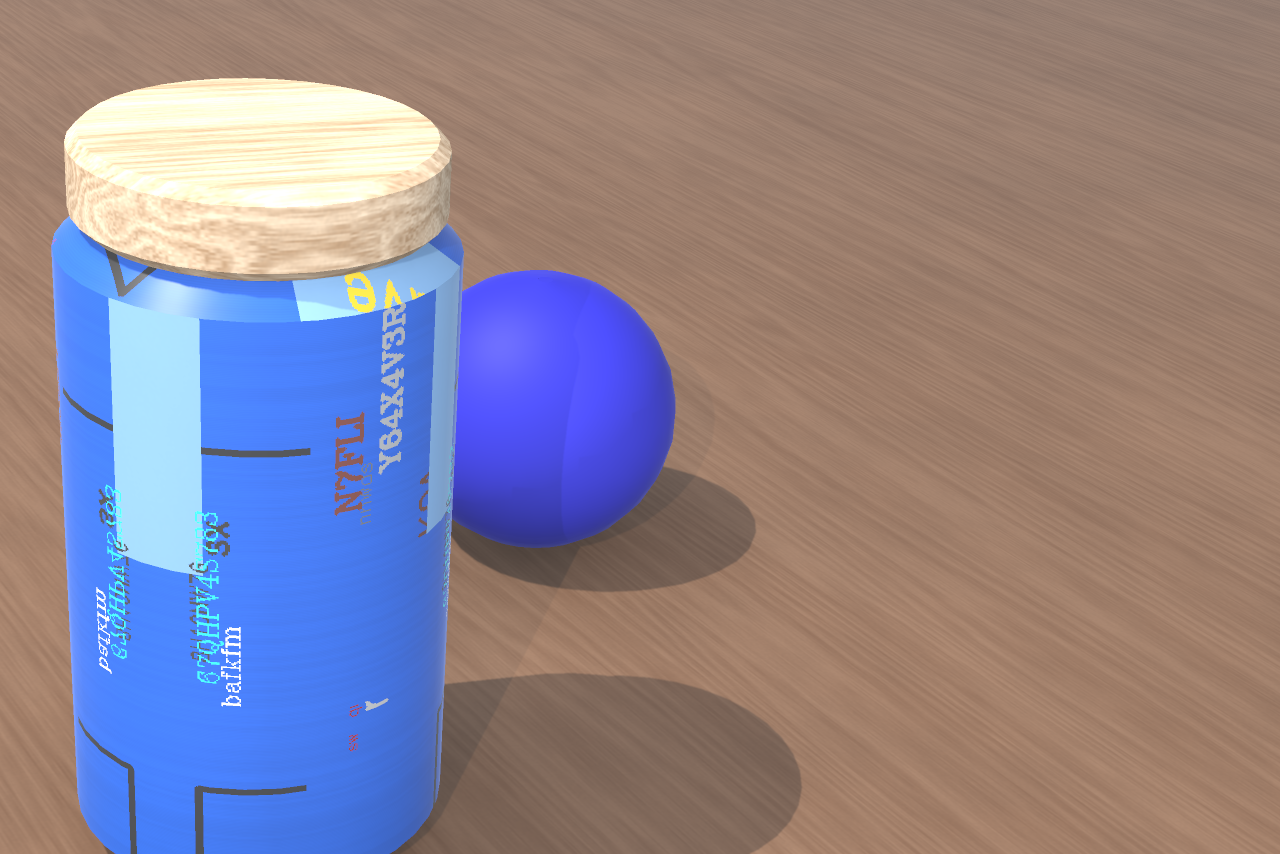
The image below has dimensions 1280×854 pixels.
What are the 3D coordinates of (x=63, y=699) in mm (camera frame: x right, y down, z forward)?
(-120, 57, 426)

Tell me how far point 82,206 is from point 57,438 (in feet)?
0.715

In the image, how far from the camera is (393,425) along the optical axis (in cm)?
33.8

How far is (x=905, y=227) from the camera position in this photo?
73.0cm

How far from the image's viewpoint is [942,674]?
46.2 cm

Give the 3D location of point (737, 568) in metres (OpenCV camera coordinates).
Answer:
(0.024, 0.034, 0.498)

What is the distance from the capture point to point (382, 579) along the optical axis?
35.0cm

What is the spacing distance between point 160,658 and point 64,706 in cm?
8.7

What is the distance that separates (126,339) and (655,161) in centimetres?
46.7

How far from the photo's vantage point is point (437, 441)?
352 millimetres

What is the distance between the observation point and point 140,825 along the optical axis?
0.365 metres

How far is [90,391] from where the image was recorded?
33.3 centimetres

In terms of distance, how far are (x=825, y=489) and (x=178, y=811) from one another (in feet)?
0.748

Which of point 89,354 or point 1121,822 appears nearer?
point 89,354

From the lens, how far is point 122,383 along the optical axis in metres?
0.328

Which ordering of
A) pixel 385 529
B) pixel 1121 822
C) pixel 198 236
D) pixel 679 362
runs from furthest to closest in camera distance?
pixel 679 362 → pixel 1121 822 → pixel 385 529 → pixel 198 236

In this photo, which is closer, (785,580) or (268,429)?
(268,429)
